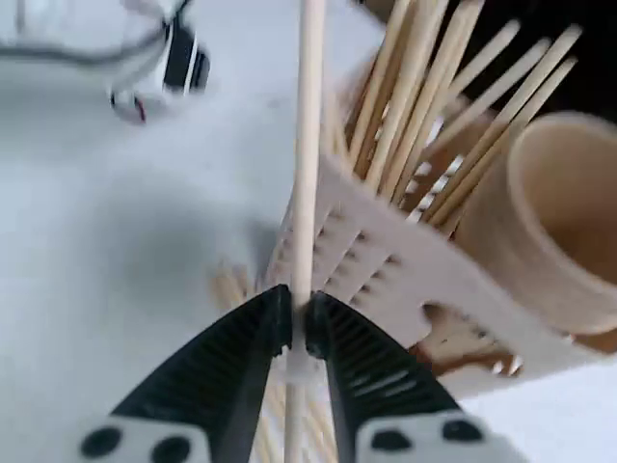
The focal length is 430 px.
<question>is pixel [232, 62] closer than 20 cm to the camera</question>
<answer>nope</answer>
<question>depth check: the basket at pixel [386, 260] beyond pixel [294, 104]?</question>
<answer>nope</answer>
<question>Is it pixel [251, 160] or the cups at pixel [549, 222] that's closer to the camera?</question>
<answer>the cups at pixel [549, 222]</answer>
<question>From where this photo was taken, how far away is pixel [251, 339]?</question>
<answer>10.9 cm</answer>
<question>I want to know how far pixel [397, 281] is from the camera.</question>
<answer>18.9 cm</answer>
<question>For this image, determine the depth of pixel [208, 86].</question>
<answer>35.8 cm</answer>
